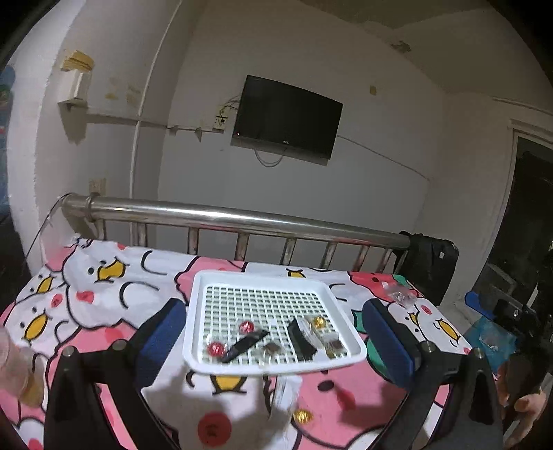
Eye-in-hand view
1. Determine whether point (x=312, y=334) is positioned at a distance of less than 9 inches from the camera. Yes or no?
No
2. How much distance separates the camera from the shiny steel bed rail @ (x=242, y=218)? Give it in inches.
21.3 inches, roughly.
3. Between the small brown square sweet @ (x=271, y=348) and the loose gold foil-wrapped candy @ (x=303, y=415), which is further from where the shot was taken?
The small brown square sweet.
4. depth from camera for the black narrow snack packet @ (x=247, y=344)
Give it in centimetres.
Close to 31.7 centimetres.
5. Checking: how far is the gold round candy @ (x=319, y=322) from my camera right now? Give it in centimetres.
The gold round candy @ (x=319, y=322) sits about 39.9 centimetres away.
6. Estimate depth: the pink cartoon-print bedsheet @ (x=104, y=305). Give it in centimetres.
29.8 centimetres, roughly.
